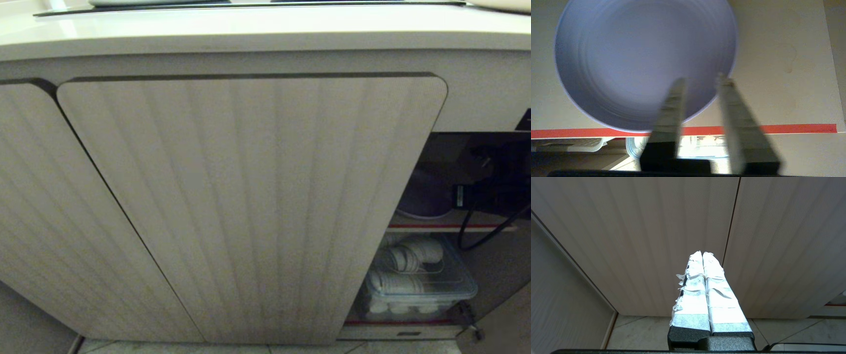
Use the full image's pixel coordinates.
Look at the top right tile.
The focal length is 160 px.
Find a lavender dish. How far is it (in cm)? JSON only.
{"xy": [641, 61], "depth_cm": 19.7}
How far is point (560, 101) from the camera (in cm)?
19.1
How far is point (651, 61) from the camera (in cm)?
19.7
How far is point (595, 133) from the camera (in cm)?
18.5
